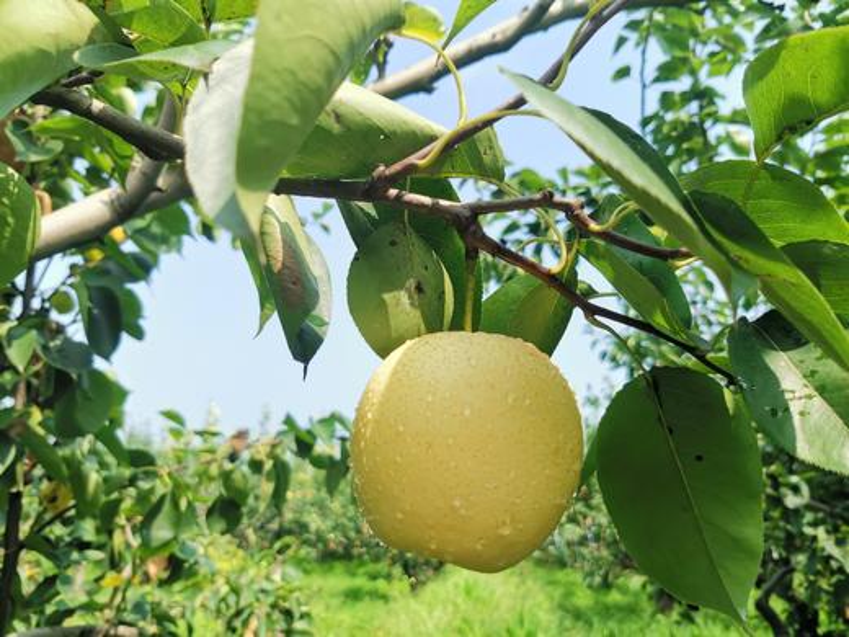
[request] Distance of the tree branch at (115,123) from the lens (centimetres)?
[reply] 45.9cm
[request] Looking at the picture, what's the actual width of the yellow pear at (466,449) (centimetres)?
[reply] 8.3cm
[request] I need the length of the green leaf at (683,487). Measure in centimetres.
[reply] 9.4cm
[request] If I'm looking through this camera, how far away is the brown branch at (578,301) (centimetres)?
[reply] 47.5cm
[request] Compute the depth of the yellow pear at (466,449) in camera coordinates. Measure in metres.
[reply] 0.462m
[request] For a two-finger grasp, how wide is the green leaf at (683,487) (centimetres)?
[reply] 5.8cm
